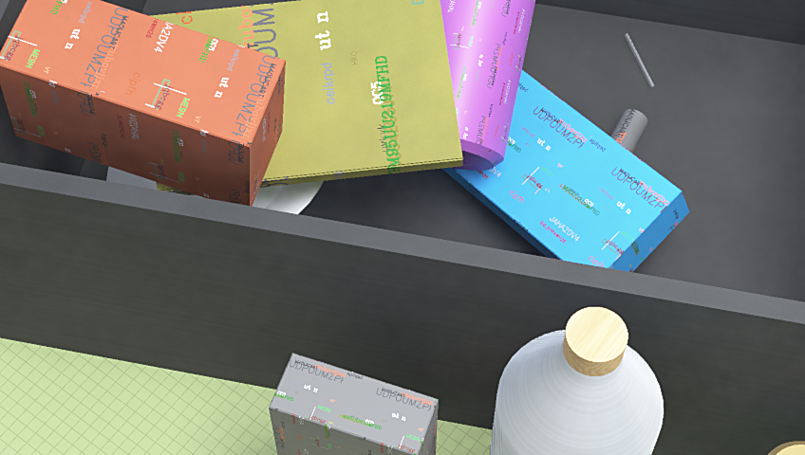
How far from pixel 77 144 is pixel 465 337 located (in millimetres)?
274

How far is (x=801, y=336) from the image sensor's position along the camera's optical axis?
81.8 cm

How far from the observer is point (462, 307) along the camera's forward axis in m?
0.87

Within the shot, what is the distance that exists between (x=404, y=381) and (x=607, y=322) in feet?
0.96

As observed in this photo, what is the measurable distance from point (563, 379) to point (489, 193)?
13.88 inches

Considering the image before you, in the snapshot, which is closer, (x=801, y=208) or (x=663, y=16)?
(x=801, y=208)

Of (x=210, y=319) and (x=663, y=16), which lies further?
(x=663, y=16)

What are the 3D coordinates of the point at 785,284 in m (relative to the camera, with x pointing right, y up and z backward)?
(0.282, -0.042, -1.068)

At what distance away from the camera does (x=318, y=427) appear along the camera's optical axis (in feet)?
2.72

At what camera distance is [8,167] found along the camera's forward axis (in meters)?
0.86

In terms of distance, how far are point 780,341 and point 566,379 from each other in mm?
174

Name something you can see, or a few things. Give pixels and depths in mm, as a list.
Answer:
- box (144, 96): 855 mm

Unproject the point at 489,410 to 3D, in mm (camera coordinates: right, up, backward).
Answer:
(59, -125, -985)

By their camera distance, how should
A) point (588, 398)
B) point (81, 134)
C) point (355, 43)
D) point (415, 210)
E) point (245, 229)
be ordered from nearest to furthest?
point (588, 398) → point (245, 229) → point (81, 134) → point (355, 43) → point (415, 210)

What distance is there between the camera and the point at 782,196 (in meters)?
1.11

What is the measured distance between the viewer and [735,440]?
0.95m

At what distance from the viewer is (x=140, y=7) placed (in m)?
1.20

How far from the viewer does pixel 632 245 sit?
3.312 feet
